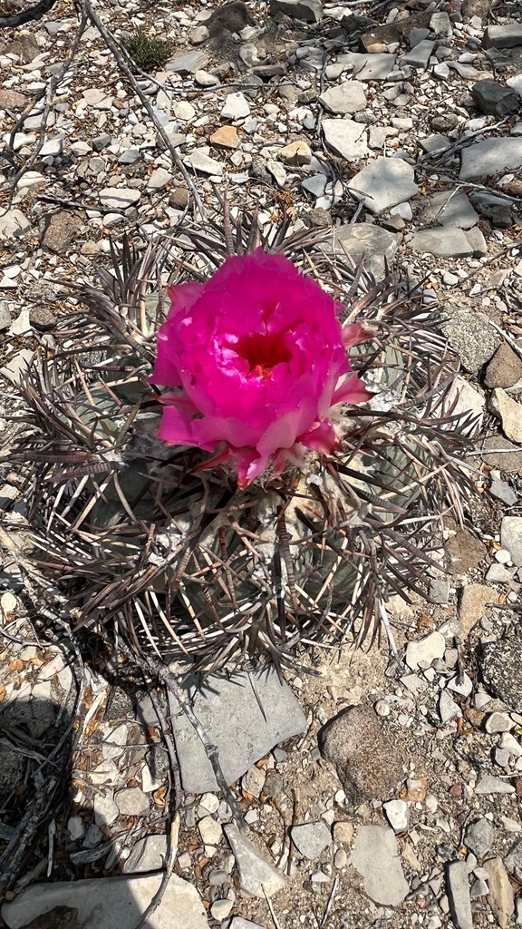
**distance camera the gray stone at pixel (234,725)
Use centimeters. Tell me briefly.**
Approximately 50.7cm.

**how wide is the gray stone at pixel (234,725), more than 3.8cm?**
Yes.

**open gripper how much for the magenta bloom? Use centimeters. Tell me briefly.**
Probably around 7.9cm.

**What depth would a depth sensor at the camera report for the limestone rock at pixel (362,755)? Use centimeters. Tell me briefly.**
Around 50.3cm.

**Can you tell how far the magenta bloom is from the camera? Use centimeters. Answer in a sentence.**
The camera is 38.3cm from the magenta bloom.

